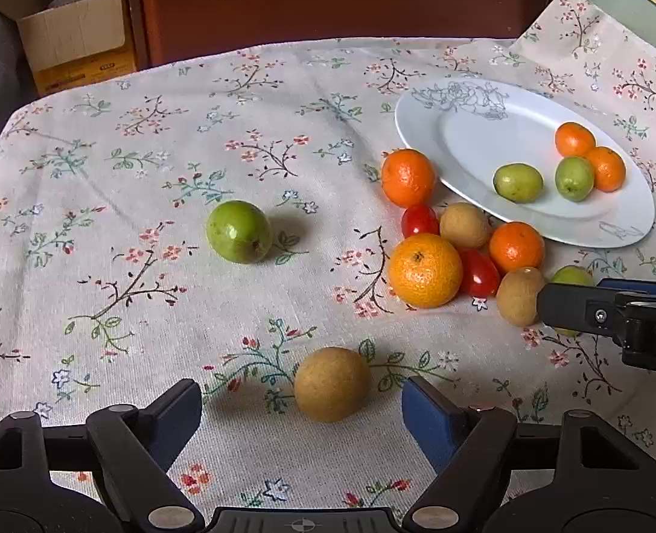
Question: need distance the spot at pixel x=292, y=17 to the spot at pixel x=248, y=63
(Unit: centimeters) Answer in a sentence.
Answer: As the crow flies, the spot at pixel x=292, y=17 to the spot at pixel x=248, y=63 is 6.3cm.

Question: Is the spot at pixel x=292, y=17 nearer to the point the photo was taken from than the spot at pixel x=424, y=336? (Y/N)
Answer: N

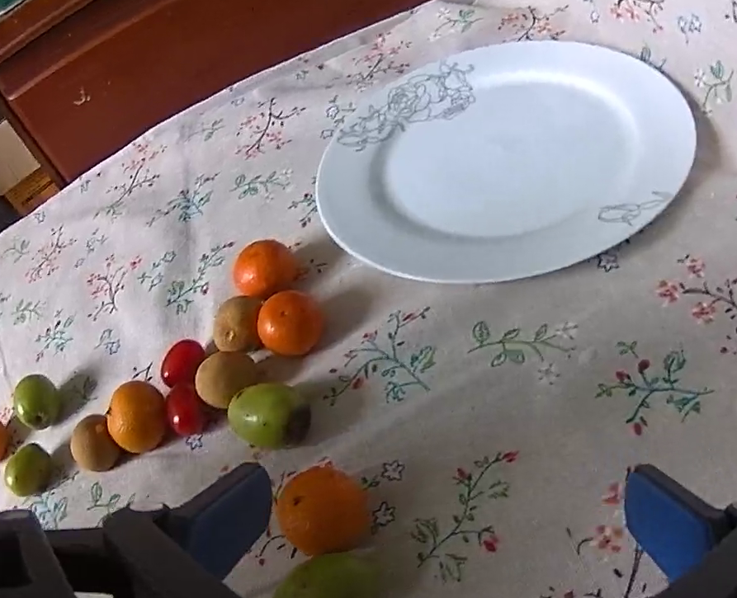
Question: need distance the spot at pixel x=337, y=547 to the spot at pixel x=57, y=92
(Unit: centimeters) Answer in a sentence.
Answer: As the crow flies, the spot at pixel x=337, y=547 to the spot at pixel x=57, y=92 is 42.3cm.

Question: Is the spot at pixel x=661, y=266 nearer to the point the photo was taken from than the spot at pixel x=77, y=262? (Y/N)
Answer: Y

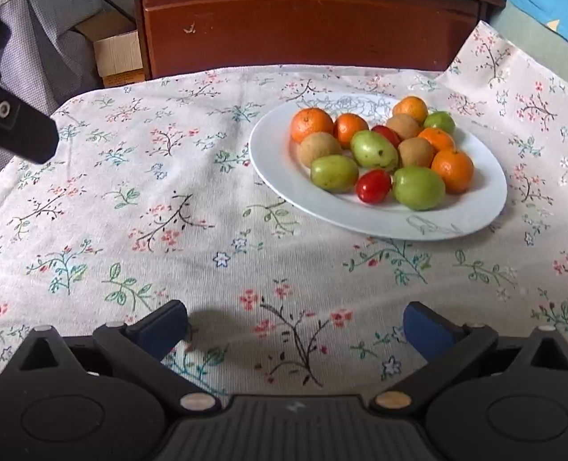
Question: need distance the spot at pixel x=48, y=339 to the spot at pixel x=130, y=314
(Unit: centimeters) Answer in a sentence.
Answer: As the crow flies, the spot at pixel x=48, y=339 to the spot at pixel x=130, y=314 is 9.1cm.

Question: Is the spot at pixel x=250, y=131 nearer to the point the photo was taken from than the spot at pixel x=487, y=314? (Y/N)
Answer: N

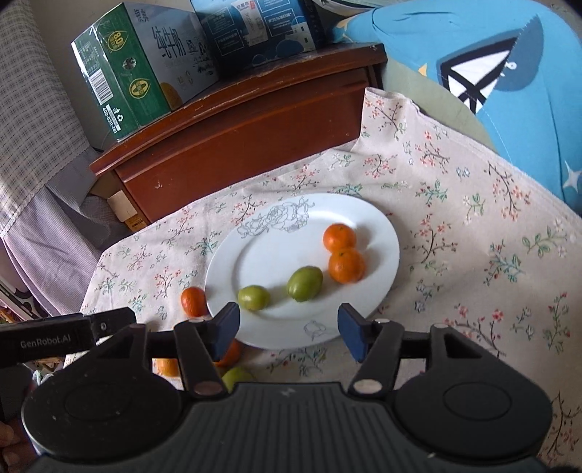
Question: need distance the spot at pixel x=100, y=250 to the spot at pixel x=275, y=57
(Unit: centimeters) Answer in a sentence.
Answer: As the crow flies, the spot at pixel x=100, y=250 to the spot at pixel x=275, y=57 is 60.9cm.

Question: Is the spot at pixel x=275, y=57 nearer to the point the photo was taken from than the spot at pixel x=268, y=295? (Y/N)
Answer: N

